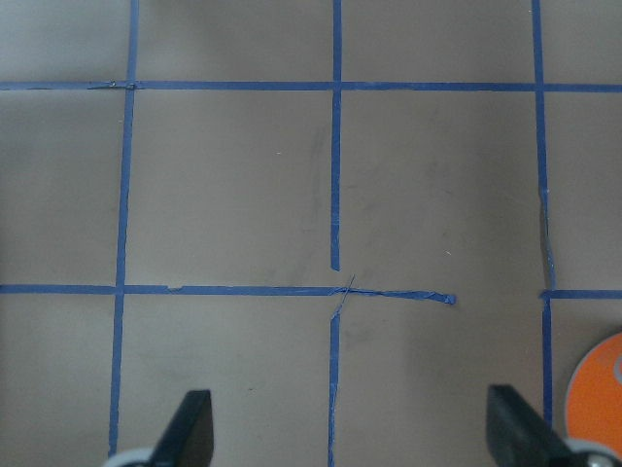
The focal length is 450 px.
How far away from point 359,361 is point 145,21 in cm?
47.0

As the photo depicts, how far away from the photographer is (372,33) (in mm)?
533

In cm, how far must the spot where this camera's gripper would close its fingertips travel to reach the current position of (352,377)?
36.1

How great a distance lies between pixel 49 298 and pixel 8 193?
133 millimetres

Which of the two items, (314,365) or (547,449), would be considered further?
(314,365)

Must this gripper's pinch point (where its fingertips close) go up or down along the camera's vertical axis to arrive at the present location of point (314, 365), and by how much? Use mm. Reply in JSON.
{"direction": "down", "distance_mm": 90}

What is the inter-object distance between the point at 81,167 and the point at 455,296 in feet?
1.49

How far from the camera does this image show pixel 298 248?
0.52 meters

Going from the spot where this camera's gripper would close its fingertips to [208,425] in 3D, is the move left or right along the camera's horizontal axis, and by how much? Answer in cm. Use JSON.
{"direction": "left", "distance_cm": 4.4}

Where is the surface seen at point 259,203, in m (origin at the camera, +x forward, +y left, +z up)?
(0.521, 0.062, 0.034)

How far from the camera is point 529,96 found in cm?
52.5

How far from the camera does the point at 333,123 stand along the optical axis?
0.53 metres

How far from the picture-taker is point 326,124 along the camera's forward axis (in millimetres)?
526

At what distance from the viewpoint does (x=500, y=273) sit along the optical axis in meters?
0.51

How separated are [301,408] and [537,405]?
262mm

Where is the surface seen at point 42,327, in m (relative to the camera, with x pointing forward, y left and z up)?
(0.515, 0.310, -0.107)

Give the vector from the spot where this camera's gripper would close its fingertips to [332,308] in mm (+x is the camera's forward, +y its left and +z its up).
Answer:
(351, -11, -28)

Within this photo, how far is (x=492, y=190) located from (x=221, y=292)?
331mm

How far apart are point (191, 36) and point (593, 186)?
0.50 meters

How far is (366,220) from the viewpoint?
0.52m

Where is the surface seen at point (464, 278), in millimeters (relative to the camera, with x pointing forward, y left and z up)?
(511, -171, -51)

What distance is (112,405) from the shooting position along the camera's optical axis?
508 mm

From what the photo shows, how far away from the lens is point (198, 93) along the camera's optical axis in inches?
20.90

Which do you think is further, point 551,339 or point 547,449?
point 551,339
